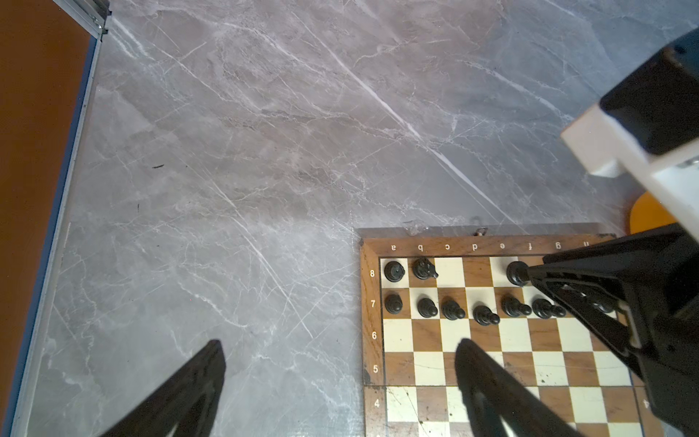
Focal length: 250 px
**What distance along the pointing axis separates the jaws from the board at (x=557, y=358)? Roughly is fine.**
73 millimetres

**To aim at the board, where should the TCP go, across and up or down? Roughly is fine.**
right 188 millimetres, down 111 millimetres

